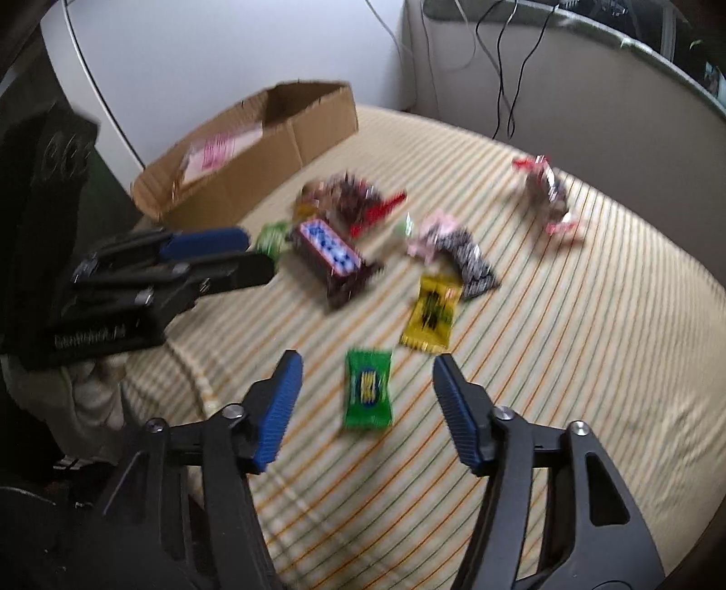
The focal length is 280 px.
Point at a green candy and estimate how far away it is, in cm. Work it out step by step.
Location: (366, 367)
Edges: (346, 388), (387, 389)
Size in pixels = sqrt((387 - 346)^2 + (389 - 388)^2) = 41 px
Actual size ≈ 2.2 cm
Distance = focal length * actual size / size in pixels = 280 * 2.2 / 41 = 15.0 cm
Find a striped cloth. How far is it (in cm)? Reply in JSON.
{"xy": [356, 525], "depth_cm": 10.6}
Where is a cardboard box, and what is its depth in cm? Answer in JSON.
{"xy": [306, 117], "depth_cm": 23.5}
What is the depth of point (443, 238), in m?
0.191
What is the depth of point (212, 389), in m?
0.158
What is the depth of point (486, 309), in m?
0.164
